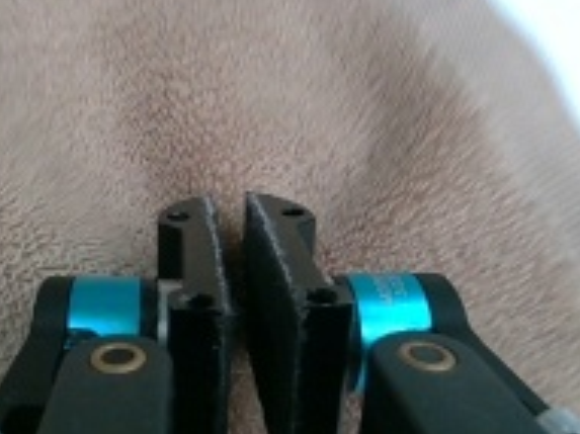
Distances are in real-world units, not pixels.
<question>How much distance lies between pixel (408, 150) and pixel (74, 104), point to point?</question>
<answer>66mm</answer>
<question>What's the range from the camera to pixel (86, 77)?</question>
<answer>133mm</answer>
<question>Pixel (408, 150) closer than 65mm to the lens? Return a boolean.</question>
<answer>false</answer>
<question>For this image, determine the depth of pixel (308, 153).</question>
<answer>134mm</answer>
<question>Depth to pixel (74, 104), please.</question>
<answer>127mm</answer>
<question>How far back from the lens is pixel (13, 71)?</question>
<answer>126mm</answer>
